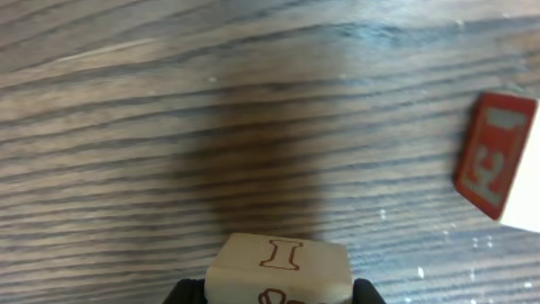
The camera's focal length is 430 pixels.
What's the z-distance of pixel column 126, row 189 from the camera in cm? 13.3 cm
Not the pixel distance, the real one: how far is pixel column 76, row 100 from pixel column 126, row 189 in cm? 3.1 cm
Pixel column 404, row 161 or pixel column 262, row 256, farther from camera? pixel column 404, row 161
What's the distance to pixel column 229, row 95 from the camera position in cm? 12.5 cm
